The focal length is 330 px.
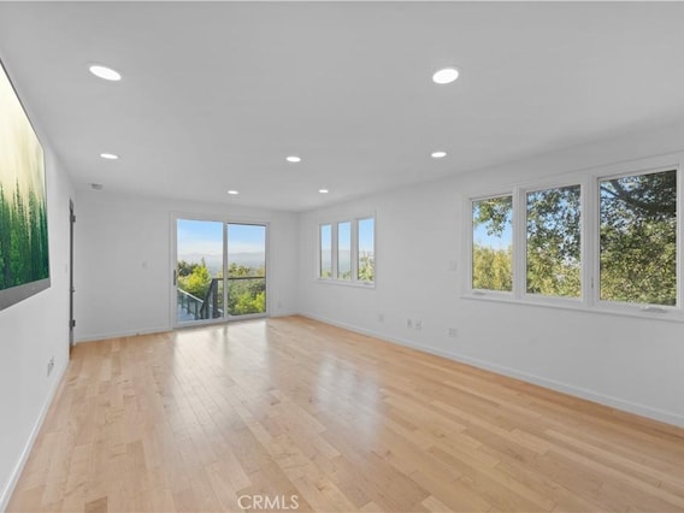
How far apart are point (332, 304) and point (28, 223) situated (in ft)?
16.6

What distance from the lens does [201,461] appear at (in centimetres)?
220

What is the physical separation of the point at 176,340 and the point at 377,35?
212 inches

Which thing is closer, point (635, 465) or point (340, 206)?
point (635, 465)

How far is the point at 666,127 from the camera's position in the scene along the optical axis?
2.64m

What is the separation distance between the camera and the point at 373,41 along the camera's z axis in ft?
5.53

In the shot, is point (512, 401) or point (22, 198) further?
point (512, 401)

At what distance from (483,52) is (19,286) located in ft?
9.20

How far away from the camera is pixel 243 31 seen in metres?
1.65

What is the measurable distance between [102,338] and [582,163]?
7092 millimetres

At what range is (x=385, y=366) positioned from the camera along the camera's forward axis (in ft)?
13.3

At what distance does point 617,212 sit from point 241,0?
3462mm

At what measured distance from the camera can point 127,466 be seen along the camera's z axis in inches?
85.5

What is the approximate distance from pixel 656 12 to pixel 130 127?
353 centimetres

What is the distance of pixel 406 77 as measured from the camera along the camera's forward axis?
2.02 meters

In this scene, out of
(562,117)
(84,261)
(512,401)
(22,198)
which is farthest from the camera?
(84,261)

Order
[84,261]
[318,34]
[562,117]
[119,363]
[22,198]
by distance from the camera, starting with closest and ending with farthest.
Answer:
1. [318,34]
2. [22,198]
3. [562,117]
4. [119,363]
5. [84,261]

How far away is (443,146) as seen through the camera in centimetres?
324

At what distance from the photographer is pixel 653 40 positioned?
1.62 metres

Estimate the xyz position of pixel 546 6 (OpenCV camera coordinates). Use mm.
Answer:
(907, -1106, 1426)

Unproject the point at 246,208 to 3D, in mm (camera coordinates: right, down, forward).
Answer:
(-2003, -1003, 7097)

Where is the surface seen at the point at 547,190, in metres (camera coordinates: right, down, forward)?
(2.24, -0.71, 3.51)
